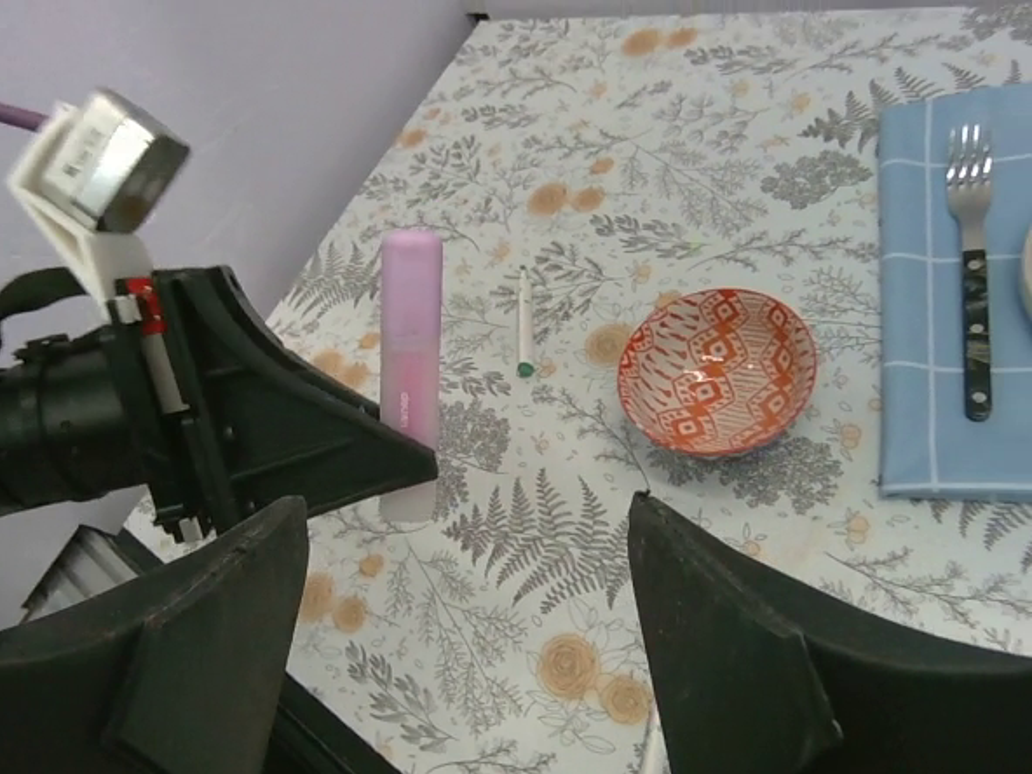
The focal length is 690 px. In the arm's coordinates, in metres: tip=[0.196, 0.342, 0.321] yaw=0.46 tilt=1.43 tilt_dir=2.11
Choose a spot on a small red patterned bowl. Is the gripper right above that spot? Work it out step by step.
Small red patterned bowl: pixel (715, 373)
Going straight down, the gripper lands at: (707, 709)
Gap right in the picture ≈ 0.041 m
Gap up in the picture ≈ 0.209 m
Picture right, in the arm's axes = (cos(yaw), sin(yaw)) = (cos(0.46), sin(0.46)) = (0.896, 0.444)
Picture up, in the arm's axes = (-sin(yaw), cos(yaw)) = (-0.444, 0.896)
Move = gap right × picture right + gap up × picture up = 0.041 × (0.896, 0.444) + 0.209 × (-0.444, 0.896) = (-0.056, 0.205) m
Target = tip + move = (0.196, 0.342) + (-0.056, 0.205) = (0.140, 0.547) m
Length of the move = √((-0.056)² + 0.205²) = 0.213 m
Lined up (within 0.02 m)? 0.213 ≥ 0.02, so no
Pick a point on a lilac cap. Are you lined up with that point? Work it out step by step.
Lilac cap: pixel (410, 251)
Going straight down, the gripper lands at: (707, 709)
Gap right in the picture ≈ -0.043 m
Gap up in the picture ≈ 0.129 m
Picture right, in the arm's axes = (cos(yaw), sin(yaw)) = (cos(0.46), sin(0.46)) = (0.896, 0.444)
Picture up, in the arm's axes = (-sin(yaw), cos(yaw)) = (-0.444, 0.896)
Move = gap right × picture right + gap up × picture up = -0.043 × (0.896, 0.444) + 0.129 × (-0.444, 0.896) = (-0.096, 0.096) m
Target = tip + move = (0.196, 0.342) + (-0.096, 0.096) = (0.100, 0.438) m
Length of the move = √((-0.096)² + 0.096²) = 0.136 m
Lined up (within 0.02 m)? 0.136 ≥ 0.02, so no
